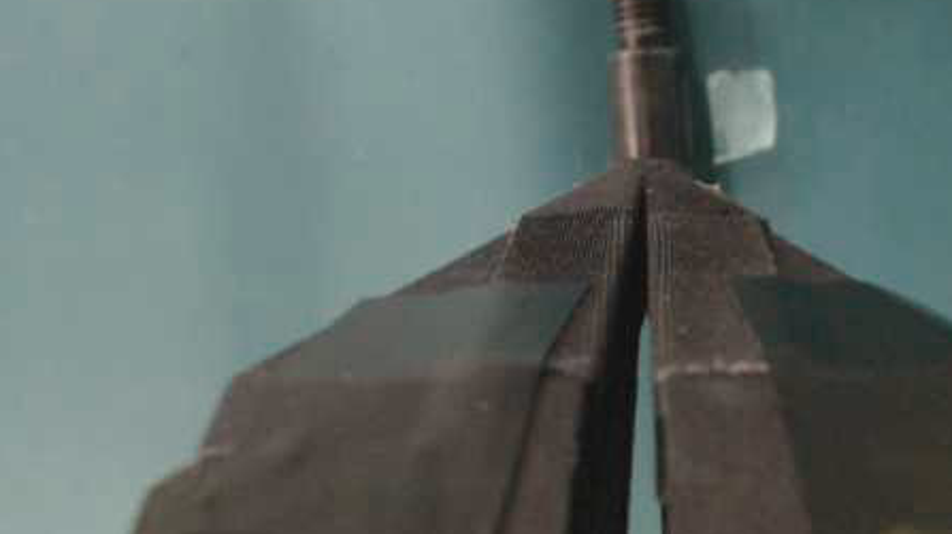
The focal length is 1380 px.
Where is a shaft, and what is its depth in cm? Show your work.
Pixel: (648, 101)
Opposite edges: (609, 60), (679, 57)
Size in pixels = √((679 - 609)² + (60 - 57)²) = 70 px
Physical size ≈ 1.3 cm
Distance from the camera = focal length × physical size / size in pixels = 1380 × 1.3 / 70 = 25.6 cm
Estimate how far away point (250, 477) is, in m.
0.079
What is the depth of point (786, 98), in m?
0.262
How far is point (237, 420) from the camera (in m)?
0.082
